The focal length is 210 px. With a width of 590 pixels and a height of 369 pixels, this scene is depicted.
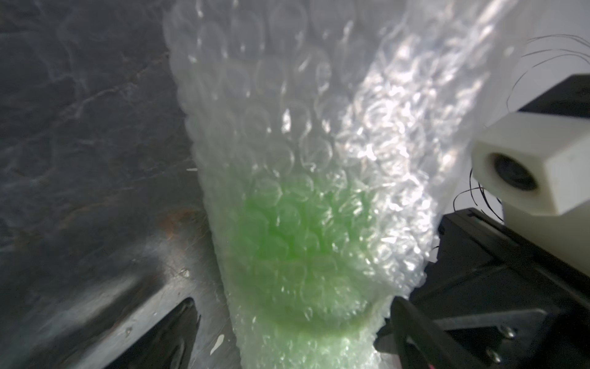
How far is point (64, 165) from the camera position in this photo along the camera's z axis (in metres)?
0.073

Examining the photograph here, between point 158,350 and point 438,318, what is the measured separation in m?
0.121

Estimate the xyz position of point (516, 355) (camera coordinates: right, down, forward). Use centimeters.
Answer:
(11.6, 8.2, 10.7)

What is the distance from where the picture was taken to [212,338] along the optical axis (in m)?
0.126

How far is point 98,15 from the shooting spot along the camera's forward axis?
75 millimetres

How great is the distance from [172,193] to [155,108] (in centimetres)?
3.6

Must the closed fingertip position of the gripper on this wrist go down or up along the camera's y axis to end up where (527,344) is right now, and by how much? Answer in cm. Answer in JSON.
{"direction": "down", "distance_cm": 2.3}

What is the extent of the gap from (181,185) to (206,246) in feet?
0.115

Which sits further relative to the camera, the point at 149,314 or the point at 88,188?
the point at 149,314

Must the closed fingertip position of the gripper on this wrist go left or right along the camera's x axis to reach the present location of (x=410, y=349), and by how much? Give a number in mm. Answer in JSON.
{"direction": "right", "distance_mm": 46}

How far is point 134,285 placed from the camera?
9.3 centimetres

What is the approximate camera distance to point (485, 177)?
9.5 centimetres

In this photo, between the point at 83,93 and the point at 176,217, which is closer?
the point at 83,93

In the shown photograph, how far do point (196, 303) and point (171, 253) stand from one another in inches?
1.33

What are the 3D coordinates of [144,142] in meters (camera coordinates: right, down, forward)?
(-0.064, -0.018, 0.089)

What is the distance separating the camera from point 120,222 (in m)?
0.086

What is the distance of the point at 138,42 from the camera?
8.4 cm

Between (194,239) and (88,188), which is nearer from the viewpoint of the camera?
(88,188)

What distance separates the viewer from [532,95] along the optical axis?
44.5 centimetres

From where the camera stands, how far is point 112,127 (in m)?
0.081

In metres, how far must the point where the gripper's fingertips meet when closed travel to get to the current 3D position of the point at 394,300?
0.045

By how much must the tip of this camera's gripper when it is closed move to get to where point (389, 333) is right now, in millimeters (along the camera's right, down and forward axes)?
(51, 23, 15)

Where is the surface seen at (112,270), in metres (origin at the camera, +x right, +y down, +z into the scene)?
(-0.076, 0.033, 0.086)

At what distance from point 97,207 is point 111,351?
0.198 ft

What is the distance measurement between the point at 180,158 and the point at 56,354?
8.2 cm
